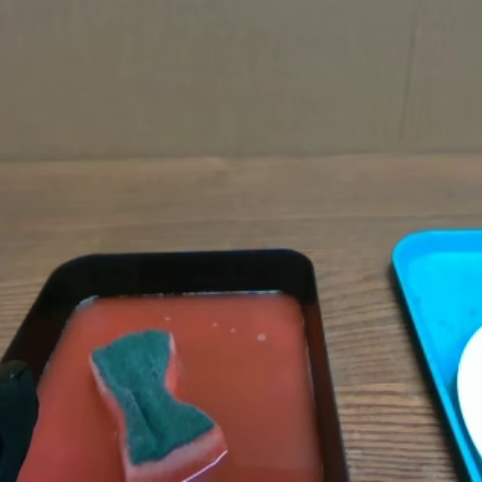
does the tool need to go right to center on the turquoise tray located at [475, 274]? Yes.
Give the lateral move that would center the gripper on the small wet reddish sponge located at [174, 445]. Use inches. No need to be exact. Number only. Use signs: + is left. 2
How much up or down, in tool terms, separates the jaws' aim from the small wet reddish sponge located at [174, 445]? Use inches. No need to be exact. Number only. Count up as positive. -5
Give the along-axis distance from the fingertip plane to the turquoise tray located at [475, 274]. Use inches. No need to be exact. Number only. 10
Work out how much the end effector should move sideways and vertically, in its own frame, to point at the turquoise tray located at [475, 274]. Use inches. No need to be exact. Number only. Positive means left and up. [-7, -5]
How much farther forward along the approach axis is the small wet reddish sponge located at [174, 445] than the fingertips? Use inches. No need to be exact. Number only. 3
